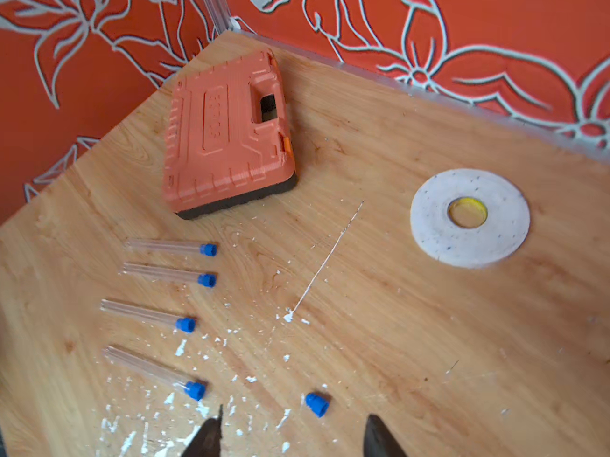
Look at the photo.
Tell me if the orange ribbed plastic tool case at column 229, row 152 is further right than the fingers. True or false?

false

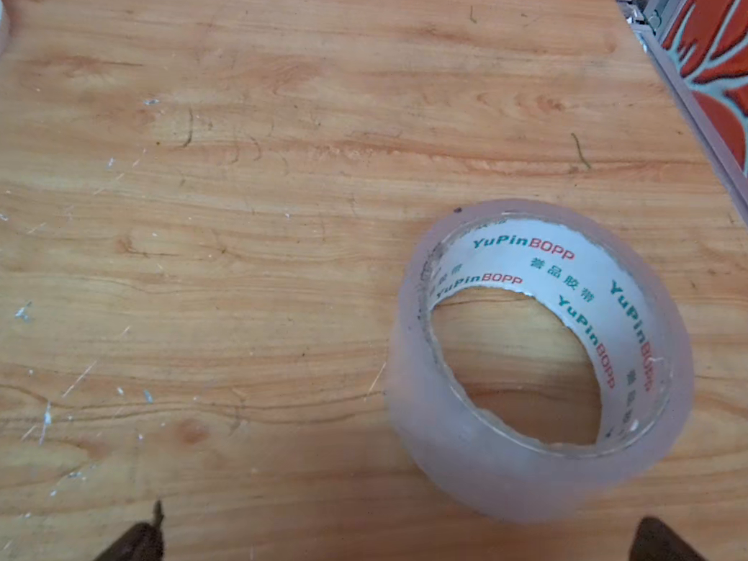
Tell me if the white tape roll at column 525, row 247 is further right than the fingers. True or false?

true

